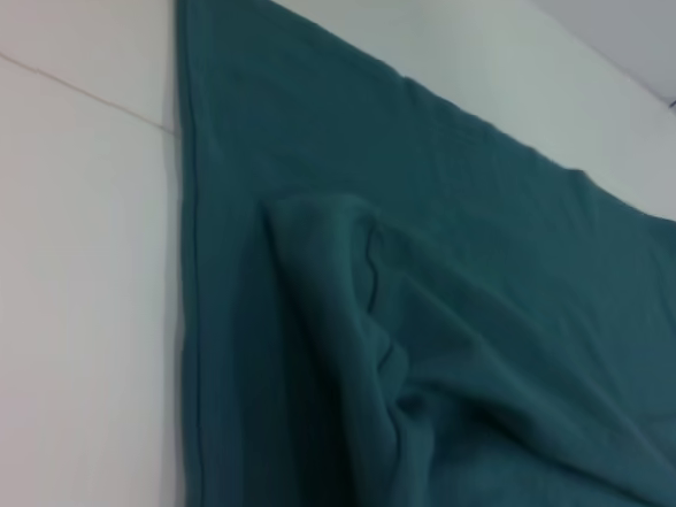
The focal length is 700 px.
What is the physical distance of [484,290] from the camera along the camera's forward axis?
39.5 cm

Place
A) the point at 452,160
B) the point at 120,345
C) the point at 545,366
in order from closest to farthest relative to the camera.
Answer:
the point at 120,345 < the point at 545,366 < the point at 452,160

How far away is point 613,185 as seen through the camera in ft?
2.241

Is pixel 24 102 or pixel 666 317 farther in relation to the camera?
pixel 666 317

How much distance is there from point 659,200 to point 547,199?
10.57 inches

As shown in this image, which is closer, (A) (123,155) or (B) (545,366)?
(A) (123,155)

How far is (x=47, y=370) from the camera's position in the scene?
0.679ft

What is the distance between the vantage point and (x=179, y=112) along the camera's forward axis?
0.324 m

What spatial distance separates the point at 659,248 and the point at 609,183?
3.17 inches

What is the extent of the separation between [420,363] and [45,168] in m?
0.176

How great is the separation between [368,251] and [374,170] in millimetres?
73

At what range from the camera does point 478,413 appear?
1.060 feet

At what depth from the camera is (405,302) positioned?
33.9 cm

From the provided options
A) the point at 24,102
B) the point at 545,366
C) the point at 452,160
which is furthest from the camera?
the point at 452,160

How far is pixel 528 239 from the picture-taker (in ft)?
1.567

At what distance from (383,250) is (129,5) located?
0.578ft

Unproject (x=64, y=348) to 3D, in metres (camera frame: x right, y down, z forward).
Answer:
(-0.084, 0.029, 0.215)

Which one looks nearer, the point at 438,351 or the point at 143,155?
the point at 143,155

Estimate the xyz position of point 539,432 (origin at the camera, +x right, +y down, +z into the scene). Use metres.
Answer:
(0.097, 0.087, 0.340)

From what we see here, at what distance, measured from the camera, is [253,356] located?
255 millimetres

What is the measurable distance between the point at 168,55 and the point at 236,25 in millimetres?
68

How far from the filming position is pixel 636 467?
14.92 inches

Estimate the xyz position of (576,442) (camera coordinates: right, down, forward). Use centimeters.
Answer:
(12.0, 9.5, 35.7)
